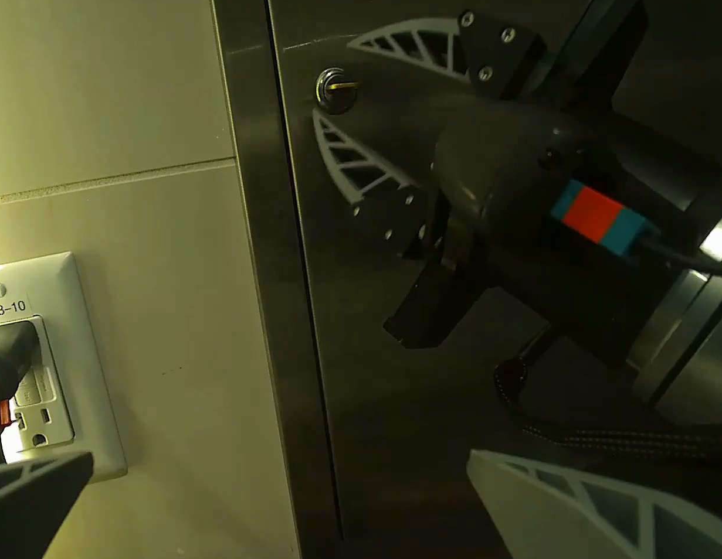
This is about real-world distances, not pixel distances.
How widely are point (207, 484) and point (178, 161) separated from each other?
0.568 feet

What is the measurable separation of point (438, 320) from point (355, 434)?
12.9 centimetres

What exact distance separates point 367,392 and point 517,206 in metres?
0.202

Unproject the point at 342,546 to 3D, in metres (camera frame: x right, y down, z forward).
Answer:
(-0.008, 0.162, 0.335)

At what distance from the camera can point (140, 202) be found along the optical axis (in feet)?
0.858

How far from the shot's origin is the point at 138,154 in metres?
0.258

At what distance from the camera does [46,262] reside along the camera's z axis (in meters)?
0.247

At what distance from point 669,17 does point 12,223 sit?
39.4 centimetres

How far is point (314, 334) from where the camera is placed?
301 millimetres

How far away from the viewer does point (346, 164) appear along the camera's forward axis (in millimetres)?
270

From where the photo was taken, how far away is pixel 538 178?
5.28 inches

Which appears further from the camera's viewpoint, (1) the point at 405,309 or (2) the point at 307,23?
(2) the point at 307,23

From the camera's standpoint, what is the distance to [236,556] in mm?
311

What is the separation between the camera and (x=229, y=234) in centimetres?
27.8

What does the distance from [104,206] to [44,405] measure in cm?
10.2

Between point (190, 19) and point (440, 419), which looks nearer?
point (190, 19)

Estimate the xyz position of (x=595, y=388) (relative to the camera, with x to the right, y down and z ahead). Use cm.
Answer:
(15.7, 7.2, 38.8)

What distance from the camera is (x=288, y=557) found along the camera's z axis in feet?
1.055

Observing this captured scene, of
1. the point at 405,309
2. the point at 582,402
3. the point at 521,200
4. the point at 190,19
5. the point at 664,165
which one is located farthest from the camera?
the point at 582,402

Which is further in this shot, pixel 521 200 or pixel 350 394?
pixel 350 394

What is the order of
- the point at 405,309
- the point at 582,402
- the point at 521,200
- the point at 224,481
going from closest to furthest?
the point at 521,200, the point at 405,309, the point at 224,481, the point at 582,402

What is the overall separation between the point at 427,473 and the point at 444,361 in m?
0.076

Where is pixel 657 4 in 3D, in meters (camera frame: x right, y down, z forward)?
(0.184, -0.167, 0.345)
